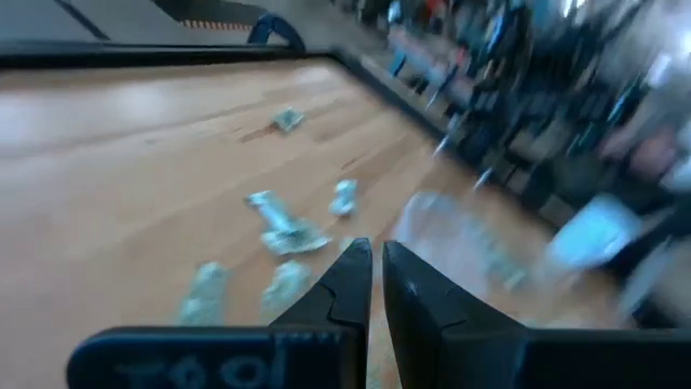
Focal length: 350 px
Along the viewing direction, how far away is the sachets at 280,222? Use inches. 12.5 in or so.
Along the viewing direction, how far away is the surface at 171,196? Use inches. 11.1 in or so.
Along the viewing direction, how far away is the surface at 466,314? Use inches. 2.5 in or so.
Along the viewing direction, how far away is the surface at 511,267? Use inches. 19.2 in or so.
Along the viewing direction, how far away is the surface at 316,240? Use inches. 13.0 in or so.
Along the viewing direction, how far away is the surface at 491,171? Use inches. 27.7 in or so.
